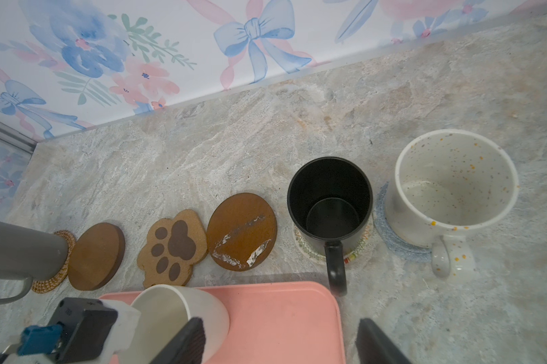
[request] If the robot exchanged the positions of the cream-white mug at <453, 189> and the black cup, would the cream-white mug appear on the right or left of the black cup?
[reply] left
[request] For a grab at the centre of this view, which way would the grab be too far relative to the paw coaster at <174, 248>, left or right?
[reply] right
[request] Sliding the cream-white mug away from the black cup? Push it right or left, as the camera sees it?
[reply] right
